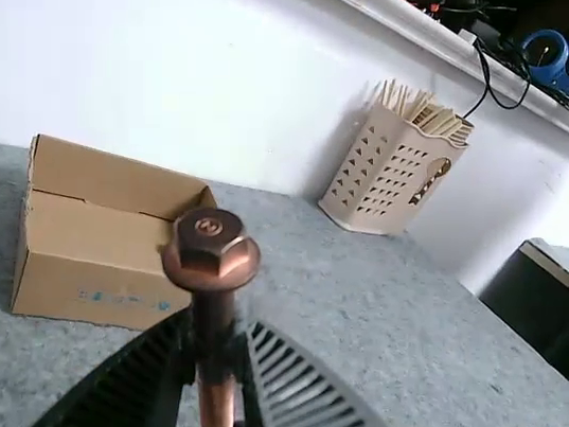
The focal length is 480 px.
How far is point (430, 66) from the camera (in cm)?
59.1
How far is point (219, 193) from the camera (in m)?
0.573
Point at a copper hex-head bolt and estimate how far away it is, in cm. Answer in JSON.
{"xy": [210, 260], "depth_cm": 10.0}
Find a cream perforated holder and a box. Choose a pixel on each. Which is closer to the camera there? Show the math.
Cream perforated holder: pixel (395, 164), depth ≈ 57.4 cm
Box: pixel (99, 214), depth ≈ 41.8 cm
Depths: 41.8 < 57.4
Closer to the camera: box
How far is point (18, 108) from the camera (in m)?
0.429
